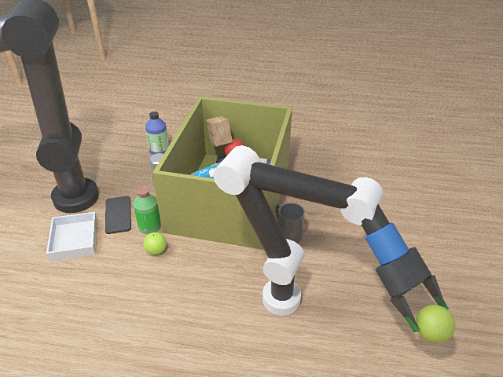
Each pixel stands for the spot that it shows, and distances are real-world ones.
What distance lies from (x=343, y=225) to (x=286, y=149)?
0.965ft

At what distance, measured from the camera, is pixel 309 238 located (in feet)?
4.47

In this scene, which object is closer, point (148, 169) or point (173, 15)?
point (148, 169)

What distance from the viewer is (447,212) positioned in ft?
4.74

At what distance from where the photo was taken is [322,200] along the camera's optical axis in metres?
1.01

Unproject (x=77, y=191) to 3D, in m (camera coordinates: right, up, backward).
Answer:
(-0.517, -0.008, -1.430)

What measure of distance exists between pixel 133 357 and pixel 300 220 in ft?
1.77

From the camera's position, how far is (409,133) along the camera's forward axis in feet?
5.79

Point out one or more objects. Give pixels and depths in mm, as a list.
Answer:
- mug (291,226): 1299 mm

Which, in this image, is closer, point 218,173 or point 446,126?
point 218,173

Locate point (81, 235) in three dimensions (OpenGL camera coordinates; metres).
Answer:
(-0.483, -0.133, -1.368)

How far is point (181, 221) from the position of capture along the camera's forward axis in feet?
4.36

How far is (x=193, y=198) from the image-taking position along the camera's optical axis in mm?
1262

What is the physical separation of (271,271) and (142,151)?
0.79m

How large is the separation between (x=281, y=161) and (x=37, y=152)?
0.68 meters

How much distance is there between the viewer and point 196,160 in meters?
1.56

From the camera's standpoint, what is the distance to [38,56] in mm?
1132
